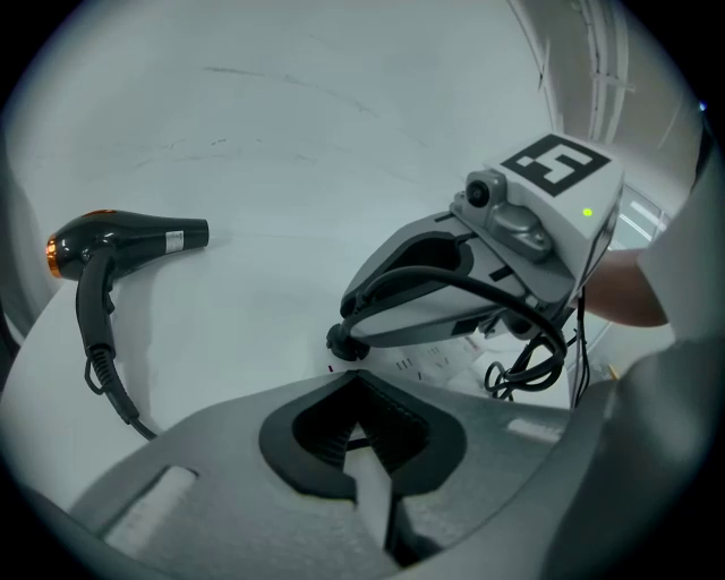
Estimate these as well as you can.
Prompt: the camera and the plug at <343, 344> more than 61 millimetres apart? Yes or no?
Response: Yes

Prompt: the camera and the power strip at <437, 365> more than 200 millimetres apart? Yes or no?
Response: No

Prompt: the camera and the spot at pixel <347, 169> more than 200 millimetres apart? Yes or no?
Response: Yes

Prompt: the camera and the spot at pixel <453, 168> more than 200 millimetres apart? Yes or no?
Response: Yes

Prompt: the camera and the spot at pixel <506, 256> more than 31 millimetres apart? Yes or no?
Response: Yes

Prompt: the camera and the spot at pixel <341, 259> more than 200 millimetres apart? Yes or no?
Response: Yes

